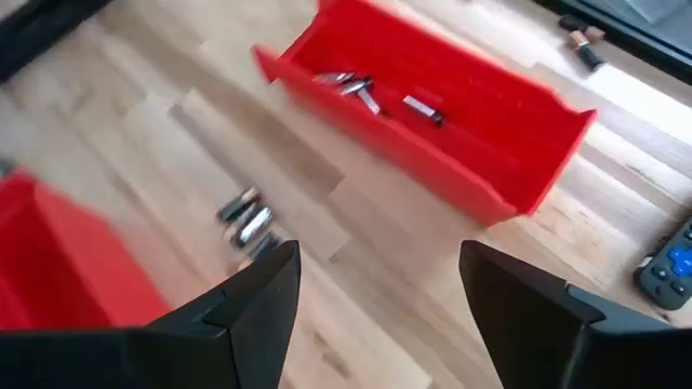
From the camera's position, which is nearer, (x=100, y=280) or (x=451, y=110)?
(x=100, y=280)

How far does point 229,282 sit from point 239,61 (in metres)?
0.434

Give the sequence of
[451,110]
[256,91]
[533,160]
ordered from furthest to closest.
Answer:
[256,91] > [451,110] > [533,160]

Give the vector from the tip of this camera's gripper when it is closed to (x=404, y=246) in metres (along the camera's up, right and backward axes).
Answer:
(-0.034, 0.041, -0.240)

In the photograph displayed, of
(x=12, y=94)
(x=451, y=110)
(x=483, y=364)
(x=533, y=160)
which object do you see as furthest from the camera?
(x=12, y=94)

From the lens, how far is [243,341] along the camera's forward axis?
2.44 inches

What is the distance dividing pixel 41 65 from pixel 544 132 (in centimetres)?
63.6

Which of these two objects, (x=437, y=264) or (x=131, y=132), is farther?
(x=131, y=132)

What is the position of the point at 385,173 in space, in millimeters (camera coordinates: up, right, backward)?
(22, 34, -376)

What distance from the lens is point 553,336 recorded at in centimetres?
6.5

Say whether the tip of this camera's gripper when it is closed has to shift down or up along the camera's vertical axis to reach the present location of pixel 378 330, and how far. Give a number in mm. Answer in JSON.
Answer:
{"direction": "down", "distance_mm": 108}

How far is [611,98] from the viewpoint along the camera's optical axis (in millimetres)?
376

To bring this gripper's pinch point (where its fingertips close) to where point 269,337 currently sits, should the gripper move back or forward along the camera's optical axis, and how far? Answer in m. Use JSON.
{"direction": "back", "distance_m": 0.034}

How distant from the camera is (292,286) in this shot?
0.304 feet

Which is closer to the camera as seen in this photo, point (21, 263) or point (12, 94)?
point (21, 263)

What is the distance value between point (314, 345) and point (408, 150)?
0.654 ft

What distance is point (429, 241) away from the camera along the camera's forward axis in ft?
1.143

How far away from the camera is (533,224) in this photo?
13.51 inches

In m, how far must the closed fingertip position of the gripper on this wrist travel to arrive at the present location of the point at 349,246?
0.248

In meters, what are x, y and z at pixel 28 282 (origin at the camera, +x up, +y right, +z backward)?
(-0.089, -0.327, -0.349)

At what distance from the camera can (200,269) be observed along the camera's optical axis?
36.3 cm

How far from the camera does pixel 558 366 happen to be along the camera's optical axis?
0.210ft

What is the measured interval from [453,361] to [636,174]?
0.259 m

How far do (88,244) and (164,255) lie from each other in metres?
0.075

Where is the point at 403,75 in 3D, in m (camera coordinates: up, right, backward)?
(0.128, 0.054, -0.376)

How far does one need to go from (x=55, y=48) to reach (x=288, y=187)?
0.415m

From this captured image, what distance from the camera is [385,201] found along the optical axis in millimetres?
366
